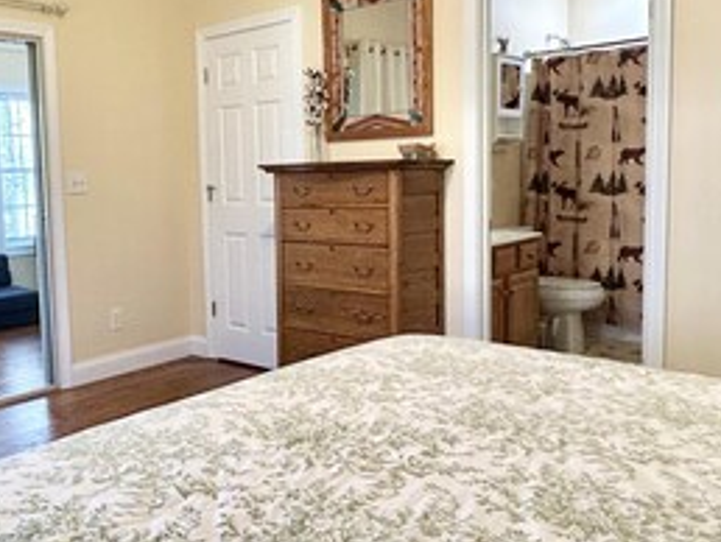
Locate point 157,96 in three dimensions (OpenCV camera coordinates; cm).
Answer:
(-131, -112, 437)

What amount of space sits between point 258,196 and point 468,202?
4.37 feet

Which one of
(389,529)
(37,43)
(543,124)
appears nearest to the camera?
(389,529)

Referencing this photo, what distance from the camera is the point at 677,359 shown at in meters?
3.03

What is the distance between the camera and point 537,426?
1.45m

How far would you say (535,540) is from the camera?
103cm

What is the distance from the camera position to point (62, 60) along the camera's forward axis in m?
3.77

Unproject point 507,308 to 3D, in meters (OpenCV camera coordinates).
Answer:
(0.71, 0.18, 3.84)

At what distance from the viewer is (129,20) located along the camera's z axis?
13.6ft

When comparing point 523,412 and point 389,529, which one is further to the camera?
point 523,412

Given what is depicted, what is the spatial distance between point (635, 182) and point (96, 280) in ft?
11.0

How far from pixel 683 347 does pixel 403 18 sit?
6.29ft

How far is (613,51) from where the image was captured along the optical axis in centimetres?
477

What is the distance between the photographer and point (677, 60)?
2.90 metres

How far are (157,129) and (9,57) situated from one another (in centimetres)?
293

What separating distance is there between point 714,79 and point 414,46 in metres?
1.29

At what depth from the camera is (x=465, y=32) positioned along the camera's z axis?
11.1 feet

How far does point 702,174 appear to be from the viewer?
291 cm

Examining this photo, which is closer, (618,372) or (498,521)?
(498,521)

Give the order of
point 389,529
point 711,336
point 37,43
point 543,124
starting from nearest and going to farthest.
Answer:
point 389,529 → point 711,336 → point 37,43 → point 543,124

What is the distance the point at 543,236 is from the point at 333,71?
184 centimetres

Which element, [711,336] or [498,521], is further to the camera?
[711,336]

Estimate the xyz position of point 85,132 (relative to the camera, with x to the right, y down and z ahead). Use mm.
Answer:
(-1610, -807, 3927)
